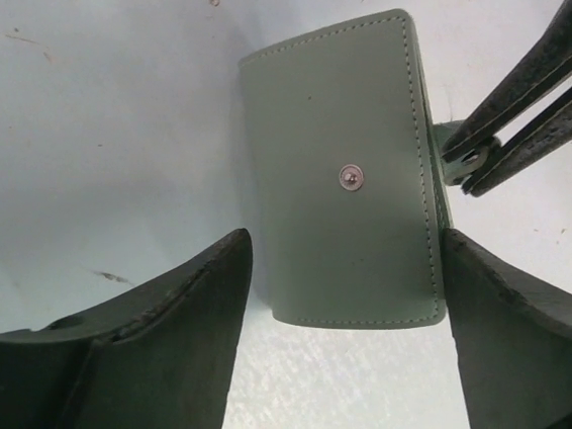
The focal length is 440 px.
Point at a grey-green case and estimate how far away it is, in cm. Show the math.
Pixel: (330, 84)
Edges: (332, 26), (361, 327)
Size in pixels = √((361 − 332)² + (327 − 26)²) = 302 px
Actual size ≈ 9.8 cm
Depth = focal length × actual size / size in pixels = 440 × 9.8 / 302 = 14.3 cm
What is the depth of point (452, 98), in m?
0.237
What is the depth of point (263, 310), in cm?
18.0
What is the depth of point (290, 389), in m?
0.183
